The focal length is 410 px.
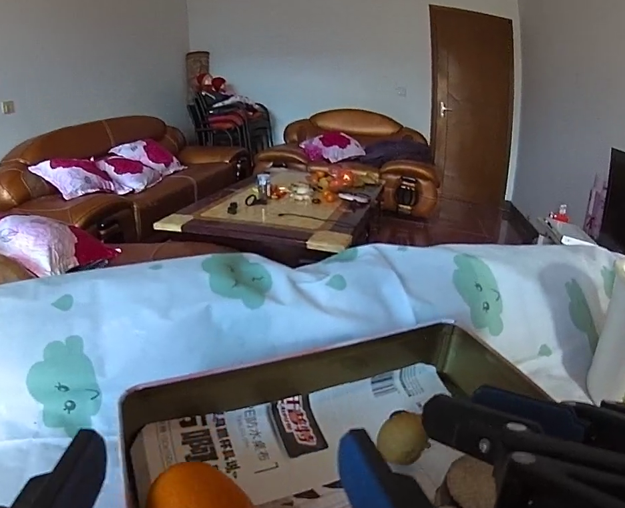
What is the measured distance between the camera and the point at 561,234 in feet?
6.017

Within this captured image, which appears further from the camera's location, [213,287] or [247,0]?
[247,0]

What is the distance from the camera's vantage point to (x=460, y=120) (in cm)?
406.3

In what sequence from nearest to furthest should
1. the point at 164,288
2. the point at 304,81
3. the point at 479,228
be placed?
1. the point at 164,288
2. the point at 479,228
3. the point at 304,81

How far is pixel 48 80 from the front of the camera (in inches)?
93.50

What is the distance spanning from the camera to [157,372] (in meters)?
0.205

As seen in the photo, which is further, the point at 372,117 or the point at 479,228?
the point at 372,117

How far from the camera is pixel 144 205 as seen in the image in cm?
220.8

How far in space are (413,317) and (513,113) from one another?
4.573m

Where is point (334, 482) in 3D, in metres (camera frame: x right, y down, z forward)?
(0.015, 0.109, 0.178)

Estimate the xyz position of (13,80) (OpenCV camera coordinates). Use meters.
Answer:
(-1.897, -1.322, 2.066)

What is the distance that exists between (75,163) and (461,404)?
250.0 cm

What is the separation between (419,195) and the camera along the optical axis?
329.4 centimetres

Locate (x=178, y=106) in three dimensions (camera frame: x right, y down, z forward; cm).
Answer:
(-136.1, -166.3, 410.4)

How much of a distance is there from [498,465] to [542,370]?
215 millimetres

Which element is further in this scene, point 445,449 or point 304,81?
point 304,81

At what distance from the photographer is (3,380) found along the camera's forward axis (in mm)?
178

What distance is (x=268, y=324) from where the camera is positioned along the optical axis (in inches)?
9.07

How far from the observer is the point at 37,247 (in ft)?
3.369

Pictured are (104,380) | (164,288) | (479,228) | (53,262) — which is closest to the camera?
(104,380)

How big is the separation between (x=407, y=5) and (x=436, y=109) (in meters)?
1.187

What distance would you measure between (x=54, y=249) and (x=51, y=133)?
1748mm

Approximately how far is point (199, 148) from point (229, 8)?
1928 millimetres
